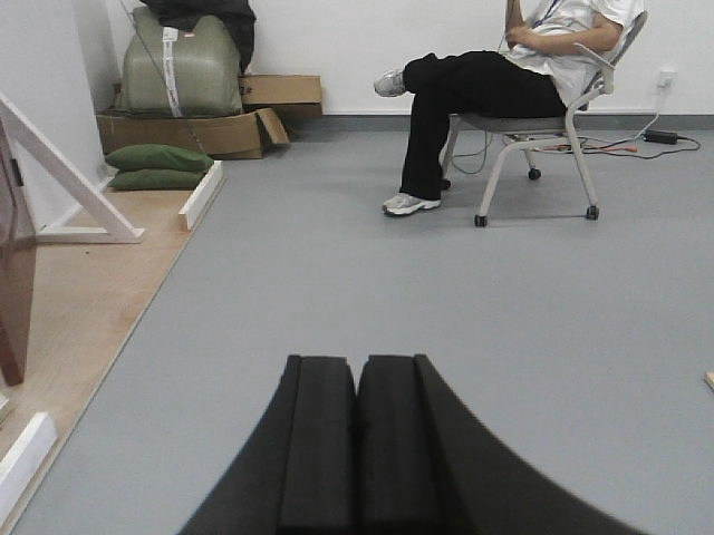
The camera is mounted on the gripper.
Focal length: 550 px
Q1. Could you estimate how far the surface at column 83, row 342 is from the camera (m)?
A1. 1.598 m

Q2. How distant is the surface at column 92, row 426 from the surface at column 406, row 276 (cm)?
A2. 106.5 cm

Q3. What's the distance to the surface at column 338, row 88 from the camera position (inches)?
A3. 136.7 in

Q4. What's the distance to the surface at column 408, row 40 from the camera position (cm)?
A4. 332.4 cm

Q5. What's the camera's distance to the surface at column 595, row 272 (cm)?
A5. 197.1 cm

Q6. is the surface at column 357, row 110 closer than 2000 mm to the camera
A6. No

